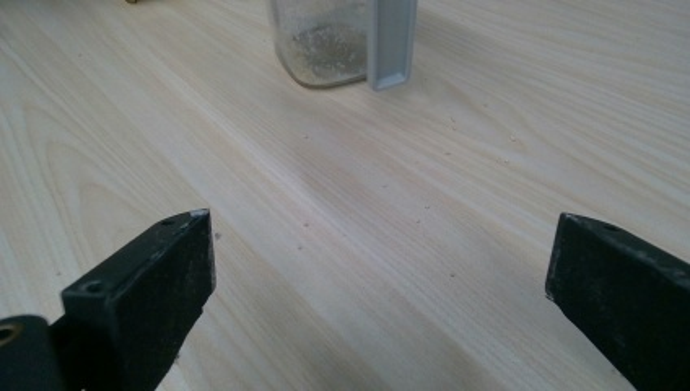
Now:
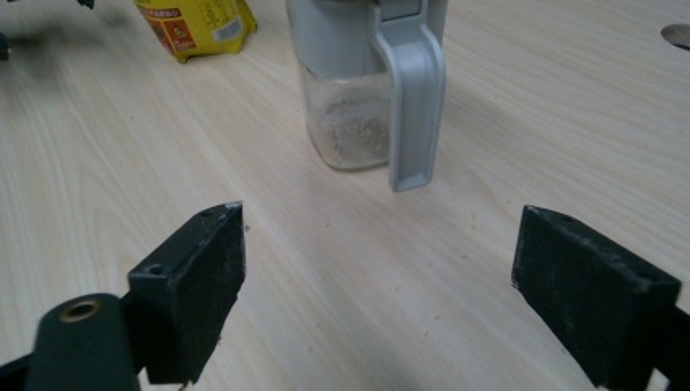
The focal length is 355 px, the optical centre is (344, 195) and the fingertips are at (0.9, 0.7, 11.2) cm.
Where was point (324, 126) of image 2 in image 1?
[294, 45]
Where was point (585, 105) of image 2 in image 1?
[548, 22]
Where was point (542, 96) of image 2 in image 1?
[507, 17]
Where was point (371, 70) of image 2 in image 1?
out of view
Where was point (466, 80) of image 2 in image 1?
[432, 7]
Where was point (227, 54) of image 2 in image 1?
out of view
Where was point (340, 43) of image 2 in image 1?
out of view
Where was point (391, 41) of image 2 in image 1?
out of view
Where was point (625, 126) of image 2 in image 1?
[588, 37]
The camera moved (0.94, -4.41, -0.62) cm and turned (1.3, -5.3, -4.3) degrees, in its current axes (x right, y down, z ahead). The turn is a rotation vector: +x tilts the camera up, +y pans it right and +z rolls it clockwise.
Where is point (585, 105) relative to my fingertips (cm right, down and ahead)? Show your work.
Match in image 1: (548, 22)
Lens distortion: small
Without the rotation = (548, 22) rotated by (-1.3, 5.3, 4.3) degrees = (605, 39)
Shift in y = 39 − 105 = -66 px
Pixels from centre = 39 − 195 = -156 px
Depth = (focal length × move down − pixels from centre × move ahead) / shift = (355 × (-4.41) − (-156) × (-0.62)) / (-66) = (-1565.55 − 96.72) / (-66) = -1662.27 / (-66) = 25.2 cm
Right of the camera ≈ 17.2 cm
Down from the camera ≈ -6.5 cm
From the fingertips = (right, down, depth) − fingertips = (17.2, -6.5, 25.2) − (0.9, 0.7, 11.2) = (16.3, -7.2, 14.0) cm
Between the fingers? no
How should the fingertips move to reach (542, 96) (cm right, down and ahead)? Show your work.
Match in image 1: (507, 17)
Lens distortion: small
Without the rotation = (507, 17) rotated by (-1.3, 5.3, 4.3) degrees = (560, 33)
Shift in y = 33 − 96 = -63 px
Pixels from centre = 33 − 195 = -162 px
Depth = (focal length × move down − pixels from centre × move ahead) / shift = (355 × (-4.41) − (-162) × (-0.62)) / (-63) = (-1565.55 − 100.44) / (-63) = -1665.99 / (-63) = 26.4 cm
Right of the camera = (x − centre x) × depth / focal length = (542 − 344) × 26.4 / 355 = 14.7 cm
Down from the camera = (y − centre y) × depth / focal length = (96 − 195) × 26.4 / 355 = -7.4 cm
From the fingertips = (right, down, depth) − fingertips = (14.7, -7.4, 26.4) − (0.9, 0.7, 11.2) = (13.8, -8.1, 15.2) cm
Between the fingers? no
